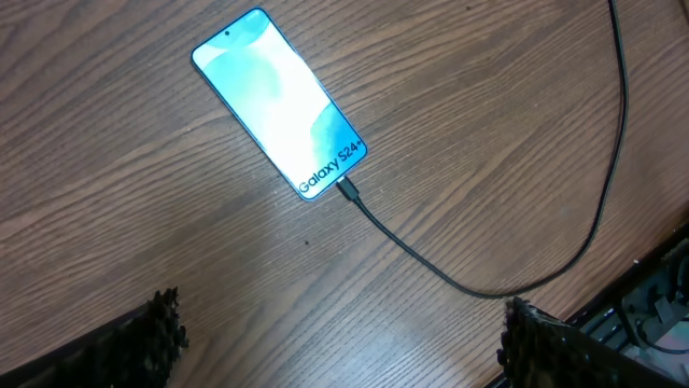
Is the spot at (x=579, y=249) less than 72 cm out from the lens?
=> yes
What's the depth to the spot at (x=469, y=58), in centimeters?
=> 35
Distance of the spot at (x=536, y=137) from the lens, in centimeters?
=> 38
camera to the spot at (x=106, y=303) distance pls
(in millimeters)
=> 279
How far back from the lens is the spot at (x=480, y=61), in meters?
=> 0.36
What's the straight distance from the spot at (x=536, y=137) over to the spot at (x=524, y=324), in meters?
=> 0.34
